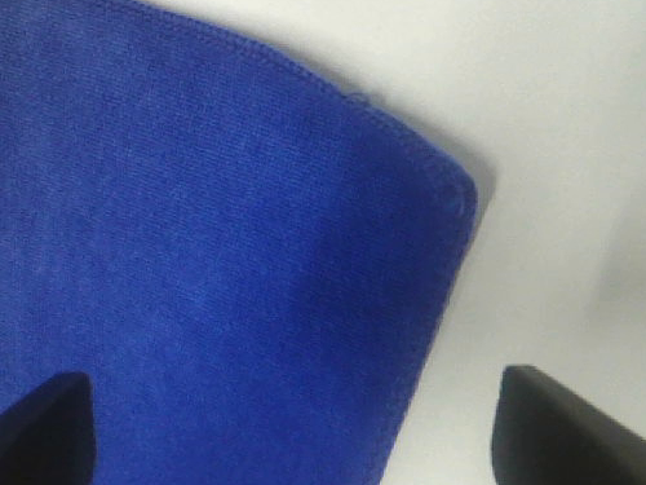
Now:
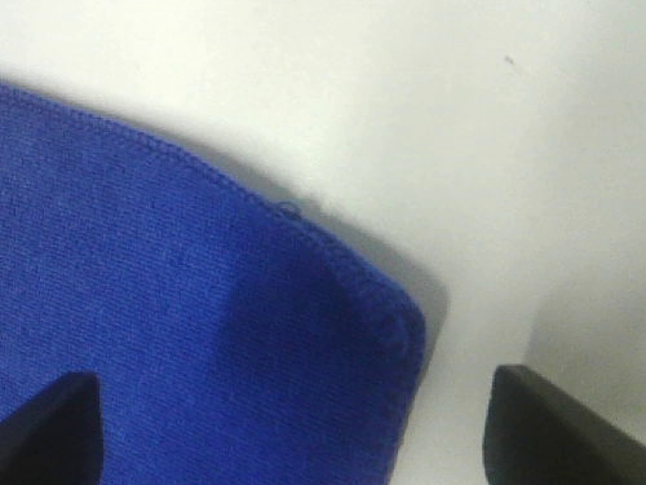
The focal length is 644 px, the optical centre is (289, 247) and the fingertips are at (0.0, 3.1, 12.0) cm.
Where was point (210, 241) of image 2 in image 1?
[285, 131]
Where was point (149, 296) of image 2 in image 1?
[228, 181]
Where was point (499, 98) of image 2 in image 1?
[551, 0]
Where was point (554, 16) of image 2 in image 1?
out of view
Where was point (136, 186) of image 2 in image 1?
[219, 82]
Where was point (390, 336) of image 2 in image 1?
[450, 202]
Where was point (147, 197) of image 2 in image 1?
[229, 92]
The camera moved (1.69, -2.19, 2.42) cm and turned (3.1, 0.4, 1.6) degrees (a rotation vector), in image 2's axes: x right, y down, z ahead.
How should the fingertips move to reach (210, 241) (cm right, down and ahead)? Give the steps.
Same point in image 1: (285, 131)
Lens distortion: small
Corrected for the turn = (285, 131) rotated by (-3.1, -0.4, -1.6) degrees = (278, 167)
Disparity in y = 167 - 241 = -74 px
Pixels from centre = 167 - 247 = -80 px
Depth = (focal length * move down - pixels from centre * move ahead) / disparity = (644 * (-2.19) - (-80) * 2.42) / (-74) = (-1410.36 - (-193.6)) / (-74) = -1216.76 / (-74) = 16.4 cm
Right of the camera = (x - centre x) * depth / focal length = (210 - 289) * 16.4 / 644 = -2.0 cm
Down from the camera = (y - centre y) * depth / focal length = (241 - 247) * 16.4 / 644 = -0.2 cm
From the fingertips = (right, down, depth) - fingertips = (-2.0, -0.2, 16.4) - (0.0, 3.1, 12.0) = (-2.0, -3.3, 4.4) cm
Between the fingers? no
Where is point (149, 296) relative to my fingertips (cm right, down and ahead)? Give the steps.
Same point in image 1: (228, 181)
Lens distortion: small
Corrected for the turn = (228, 181) rotated by (-3.1, -0.4, -1.6) degrees = (222, 218)
Disparity in y = 218 - 296 = -78 px
Pixels from centre = 218 - 247 = -29 px
Depth = (focal length * move down - pixels from centre * move ahead) / disparity = (644 * (-2.19) - (-29) * 2.42) / (-78) = (-1410.36 - (-70.18)) / (-78) = -1340.18 / (-78) = 17.2 cm
Right of the camera = (x - centre x) * depth / focal length = (149 - 289) * 17.2 / 644 = -3.7 cm
Down from the camera = (y - centre y) * depth / focal length = (296 - 247) * 17.2 / 644 = 1.3 cm
From the fingertips = (right, down, depth) - fingertips = (-3.7, 1.3, 17.2) - (0.0, 3.1, 12.0) = (-3.7, -1.8, 5.2) cm
Between the fingers? no
